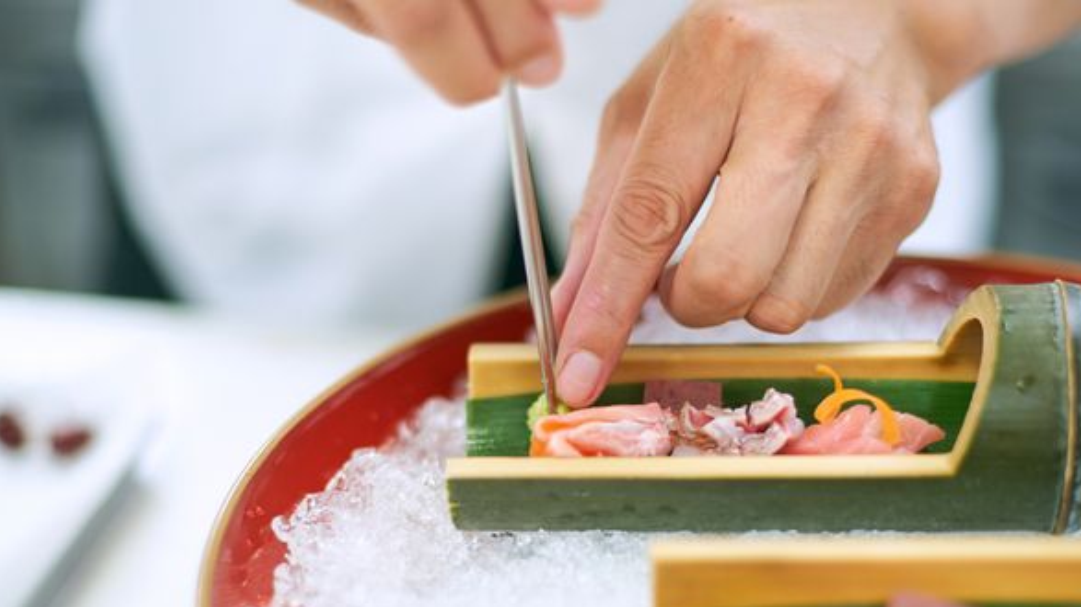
### What's the spatial distance between the bamboo tube vessel at (973, 383) and the garnish at (849, 396)?
(A) 7.3cm
(B) 3.6cm
(C) 14.9cm
(B) 3.6cm

### Depth difference? the garnish at (849, 396) vs. point (838, 602).
(A) 7.2cm
(B) 4.2cm
(A) 7.2cm

### How far does point (284, 585) sit from the red meat slice at (862, 435)?
(A) 16.6cm
(B) 8.7cm
(C) 31.5cm
(D) 59.9cm
(A) 16.6cm

